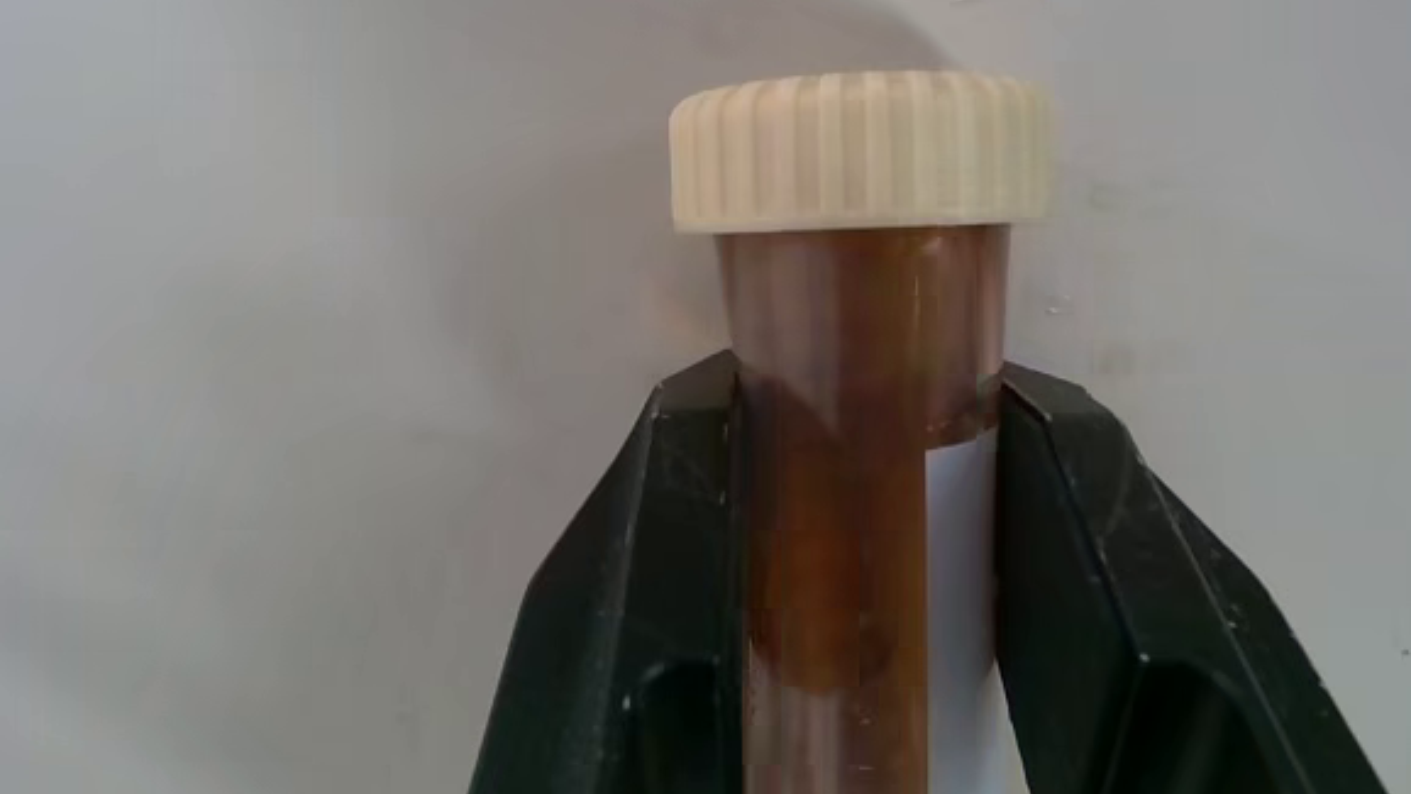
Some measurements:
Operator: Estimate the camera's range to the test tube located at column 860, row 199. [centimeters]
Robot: 7.3 cm
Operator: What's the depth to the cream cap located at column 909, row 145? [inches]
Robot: 2.8 in
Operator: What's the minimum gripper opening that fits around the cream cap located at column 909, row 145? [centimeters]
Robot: 1.2 cm
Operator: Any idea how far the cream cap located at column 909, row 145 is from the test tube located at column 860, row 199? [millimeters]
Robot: 5 mm
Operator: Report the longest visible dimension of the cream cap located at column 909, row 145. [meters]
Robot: 0.031 m
